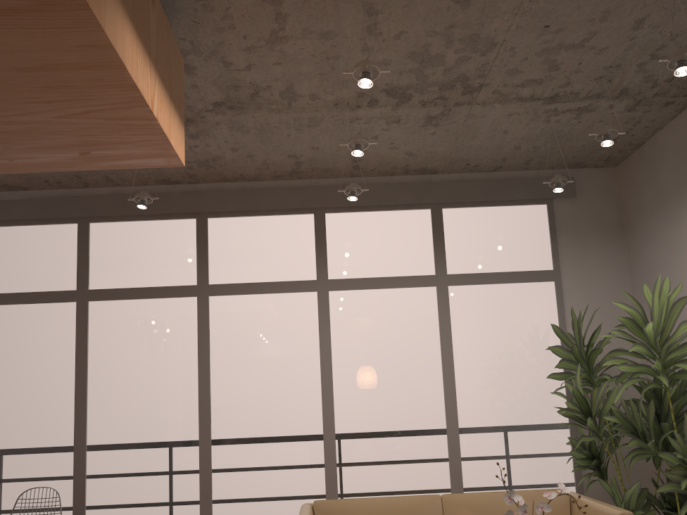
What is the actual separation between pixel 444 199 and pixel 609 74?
1744mm

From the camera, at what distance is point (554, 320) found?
5.28 meters

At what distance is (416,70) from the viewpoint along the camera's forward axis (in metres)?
3.88

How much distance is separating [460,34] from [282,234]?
95.1 inches

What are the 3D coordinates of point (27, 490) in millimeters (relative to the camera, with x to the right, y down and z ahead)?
(-2448, 1799, 4627)

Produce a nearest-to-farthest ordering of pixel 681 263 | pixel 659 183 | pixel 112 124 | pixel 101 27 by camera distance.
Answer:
pixel 101 27 → pixel 112 124 → pixel 681 263 → pixel 659 183

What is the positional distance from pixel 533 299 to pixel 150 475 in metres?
3.52

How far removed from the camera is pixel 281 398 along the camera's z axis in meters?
5.06

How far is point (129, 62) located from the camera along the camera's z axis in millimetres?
2290

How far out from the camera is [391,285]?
531cm

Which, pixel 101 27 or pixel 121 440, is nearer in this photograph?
pixel 101 27

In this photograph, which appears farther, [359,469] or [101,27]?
[359,469]

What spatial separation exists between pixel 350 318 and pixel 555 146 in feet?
6.84

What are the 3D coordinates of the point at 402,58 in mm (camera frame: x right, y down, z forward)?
(342, -1155, 3743)

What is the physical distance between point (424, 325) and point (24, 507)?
347 centimetres

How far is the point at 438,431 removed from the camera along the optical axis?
16.5 feet

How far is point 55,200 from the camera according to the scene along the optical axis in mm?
5380

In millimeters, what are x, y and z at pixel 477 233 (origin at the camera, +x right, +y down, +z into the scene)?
(1162, -200, 5444)

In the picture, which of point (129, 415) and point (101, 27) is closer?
point (101, 27)

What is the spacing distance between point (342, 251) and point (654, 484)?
2933mm

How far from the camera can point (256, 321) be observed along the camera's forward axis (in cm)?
521

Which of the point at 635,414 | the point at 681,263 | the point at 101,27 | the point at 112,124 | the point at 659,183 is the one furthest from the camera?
the point at 659,183

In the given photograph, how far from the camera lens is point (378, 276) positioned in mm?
5333
